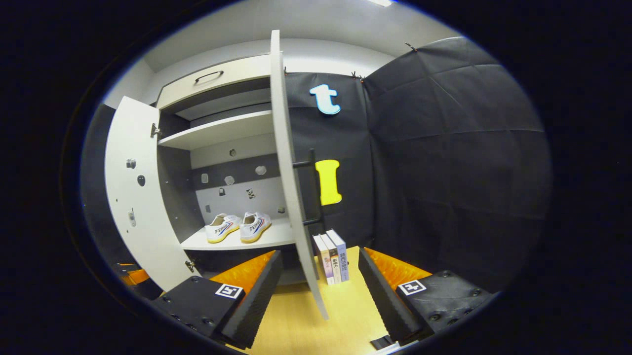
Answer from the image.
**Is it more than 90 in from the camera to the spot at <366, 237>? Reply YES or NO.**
NO.

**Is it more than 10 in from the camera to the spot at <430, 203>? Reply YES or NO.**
YES.

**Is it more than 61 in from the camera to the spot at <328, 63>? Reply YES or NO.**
NO.

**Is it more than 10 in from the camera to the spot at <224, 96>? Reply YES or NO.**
YES.

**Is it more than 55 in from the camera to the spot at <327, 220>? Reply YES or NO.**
NO.

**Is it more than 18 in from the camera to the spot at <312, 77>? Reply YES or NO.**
YES.

